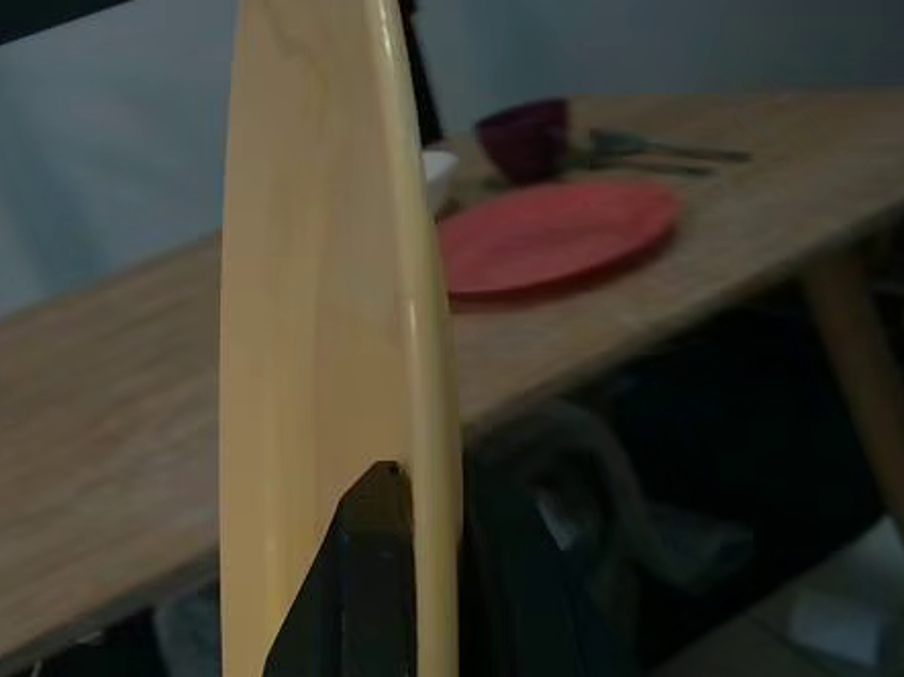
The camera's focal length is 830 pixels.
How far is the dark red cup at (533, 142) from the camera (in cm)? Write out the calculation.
Real size ≈ 8.2 cm
Opposite edges: (485, 152), (569, 135)
Size in pixels = √((569 − 485)² + (152 − 135)²) = 86 px
Depth = focal length × real size / size in pixels = 830 × 8.2 / 86 = 79.1 cm
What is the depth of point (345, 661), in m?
0.069
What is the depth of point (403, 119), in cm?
7.6
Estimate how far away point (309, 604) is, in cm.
7.8
